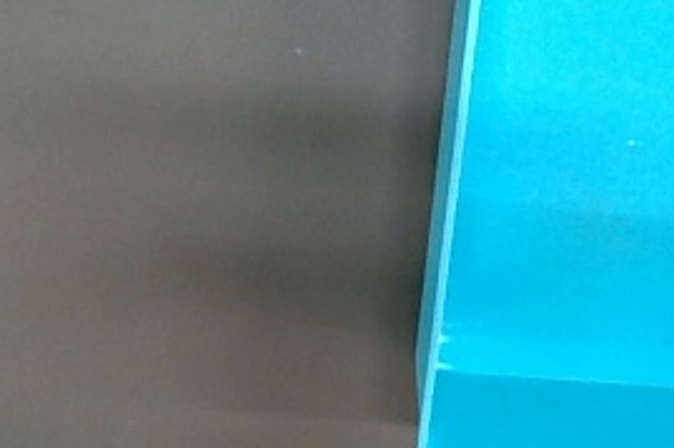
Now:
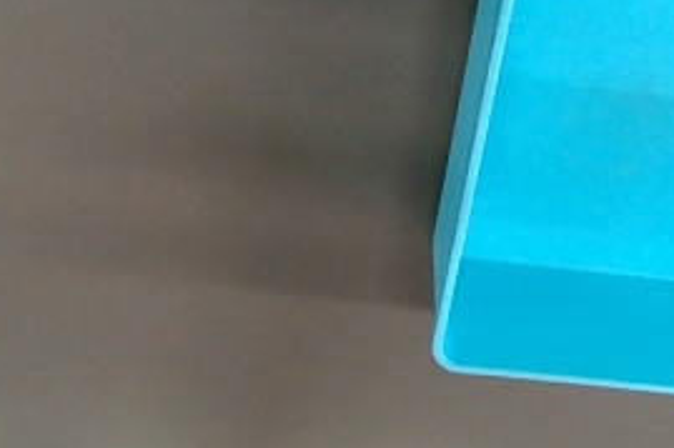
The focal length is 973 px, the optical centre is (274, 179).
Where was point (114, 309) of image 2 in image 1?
[120, 437]
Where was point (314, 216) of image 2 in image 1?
[304, 340]
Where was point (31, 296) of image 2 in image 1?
[42, 428]
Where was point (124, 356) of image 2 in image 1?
out of view
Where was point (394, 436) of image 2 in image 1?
out of view
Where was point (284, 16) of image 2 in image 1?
[268, 158]
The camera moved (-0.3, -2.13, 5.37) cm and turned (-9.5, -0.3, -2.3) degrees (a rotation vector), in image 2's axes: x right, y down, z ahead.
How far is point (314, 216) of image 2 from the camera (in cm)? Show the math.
In image 1: (304, 340)
Lens distortion: small
Corrected for the turn = (304, 340) rotated by (9.5, 0.3, 2.3) degrees = (305, 178)
Parallax in y = 178 - 216 = -38 px
Pixels from centre = 178 - 179 = -1 px
Depth = (focal length × move down - pixels from centre × move ahead) / parallax = (973 × (-2.13) - (-1) × 5.37) / (-38) = (-2072.49 - (-5.37)) / (-38) = -2067.12 / (-38) = 54.4 cm
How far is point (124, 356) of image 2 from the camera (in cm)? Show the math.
In image 1: out of view, so can't triangulate
Depth ≈ 59.8 cm
